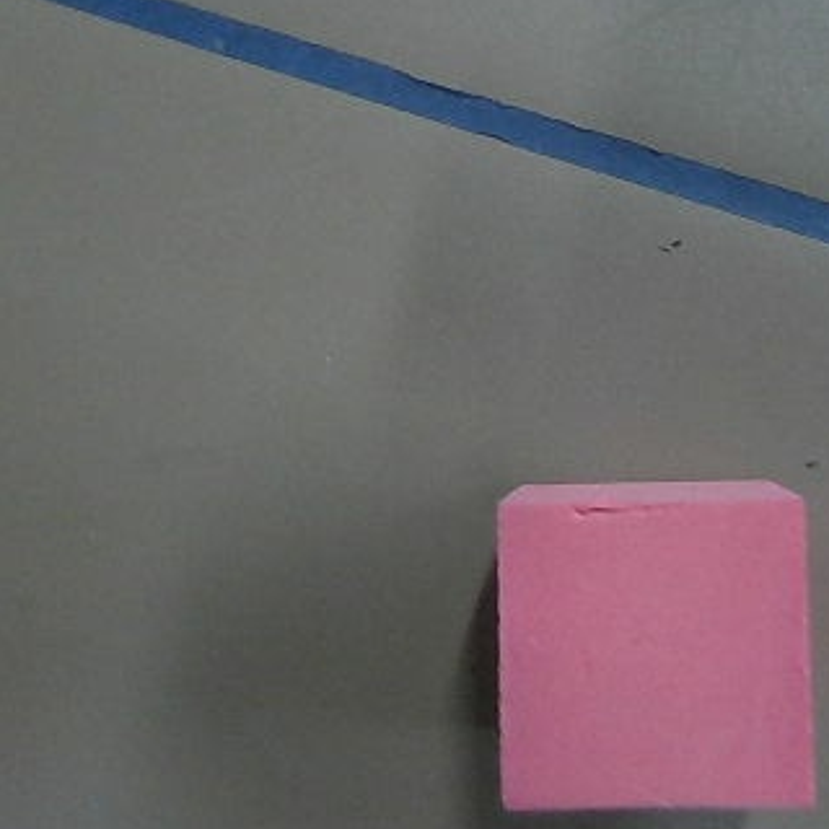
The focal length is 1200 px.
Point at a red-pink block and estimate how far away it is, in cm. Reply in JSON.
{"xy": [654, 597], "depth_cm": 23.9}
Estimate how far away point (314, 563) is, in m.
0.302
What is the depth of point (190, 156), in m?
0.311
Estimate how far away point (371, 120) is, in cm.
31.0
